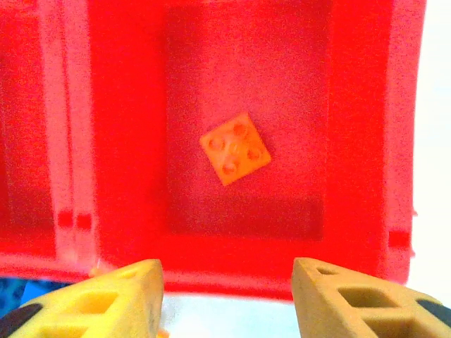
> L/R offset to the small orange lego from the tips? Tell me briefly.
Looks like 0.6 cm to the right.
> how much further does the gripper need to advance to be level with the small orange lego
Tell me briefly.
Something like 8.5 cm.
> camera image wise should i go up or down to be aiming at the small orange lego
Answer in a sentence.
The gripper should go up.
